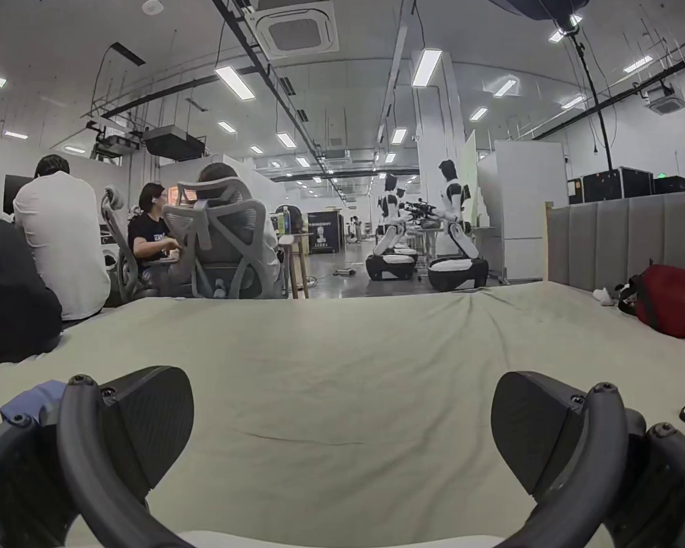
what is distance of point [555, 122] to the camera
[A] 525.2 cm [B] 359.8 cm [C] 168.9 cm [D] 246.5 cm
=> [A]
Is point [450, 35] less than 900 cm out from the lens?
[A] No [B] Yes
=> [B]
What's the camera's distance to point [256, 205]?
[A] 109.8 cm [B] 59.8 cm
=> [A]
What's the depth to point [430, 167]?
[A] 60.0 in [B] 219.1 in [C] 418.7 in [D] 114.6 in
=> [B]
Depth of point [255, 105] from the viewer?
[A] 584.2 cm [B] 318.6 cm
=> [A]
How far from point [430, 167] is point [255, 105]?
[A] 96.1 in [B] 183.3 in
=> [B]
